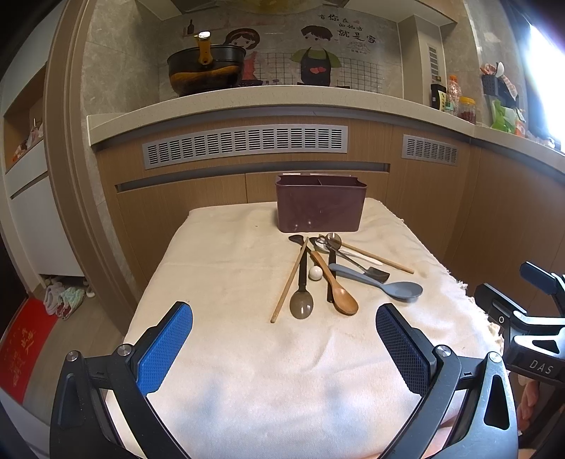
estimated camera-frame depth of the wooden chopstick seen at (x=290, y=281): 32.6cm
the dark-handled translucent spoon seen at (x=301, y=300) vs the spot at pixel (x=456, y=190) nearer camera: The dark-handled translucent spoon seen at (x=301, y=300)
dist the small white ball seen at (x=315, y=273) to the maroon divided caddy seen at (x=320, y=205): 15.7cm
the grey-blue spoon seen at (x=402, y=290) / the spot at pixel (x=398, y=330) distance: 24.4cm
